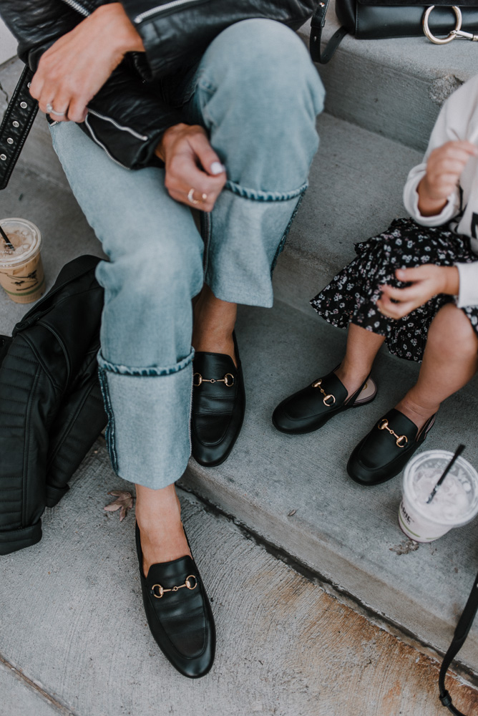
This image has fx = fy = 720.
The true width of the black leather loafer located at 179,613 is 8.6 cm.
Measured end to end, the gold horsebit hardware located at 187,583 is approximately 6.3 cm.
In the real scene, the gold horsebit hardware located at 187,583 and the black leather loafer located at 179,613 are separated by 4.1 cm, point to point.
